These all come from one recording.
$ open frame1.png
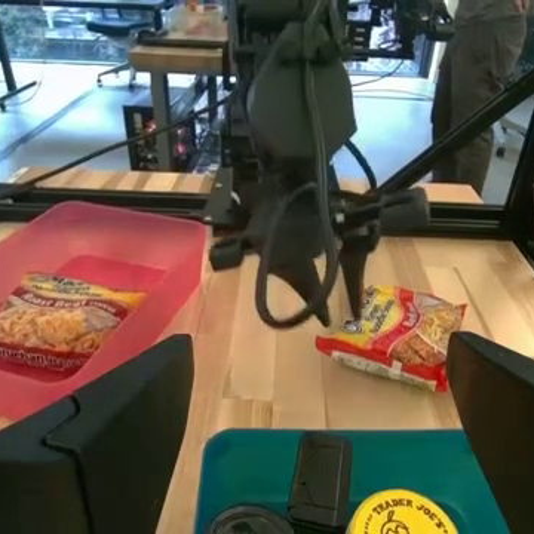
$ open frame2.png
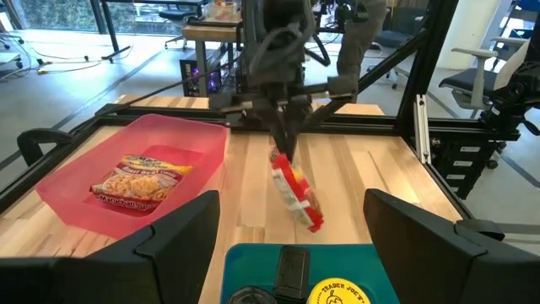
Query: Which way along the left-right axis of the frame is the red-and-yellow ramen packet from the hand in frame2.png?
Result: Left
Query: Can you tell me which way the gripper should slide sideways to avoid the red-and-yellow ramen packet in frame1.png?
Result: Left
